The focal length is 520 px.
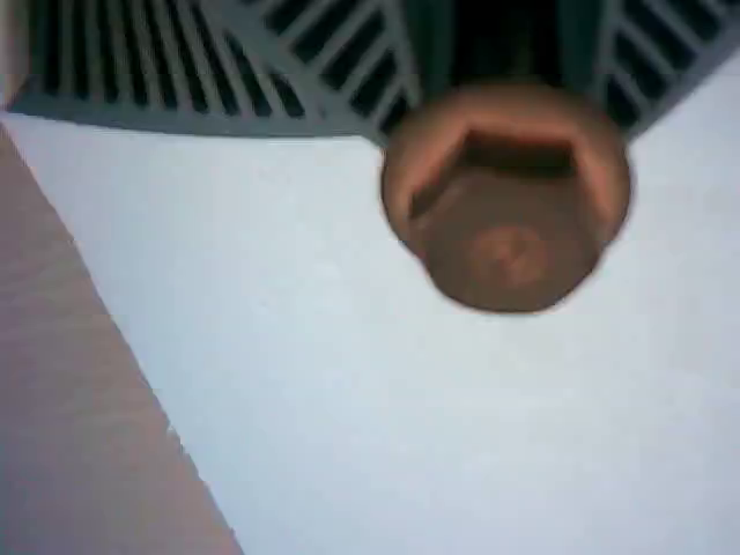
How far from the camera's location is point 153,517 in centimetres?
16.9

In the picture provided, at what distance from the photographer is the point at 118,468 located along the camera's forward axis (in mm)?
170

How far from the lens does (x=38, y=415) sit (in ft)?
0.539

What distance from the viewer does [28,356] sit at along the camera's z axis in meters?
0.168

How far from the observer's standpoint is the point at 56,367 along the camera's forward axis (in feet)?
0.562

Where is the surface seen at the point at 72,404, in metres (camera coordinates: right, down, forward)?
(-0.092, 0.043, 0.170)

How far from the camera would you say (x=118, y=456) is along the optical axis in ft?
0.561

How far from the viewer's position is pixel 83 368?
6.90 inches

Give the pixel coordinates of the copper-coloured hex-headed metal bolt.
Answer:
(505, 202)

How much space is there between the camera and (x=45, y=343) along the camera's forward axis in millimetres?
172
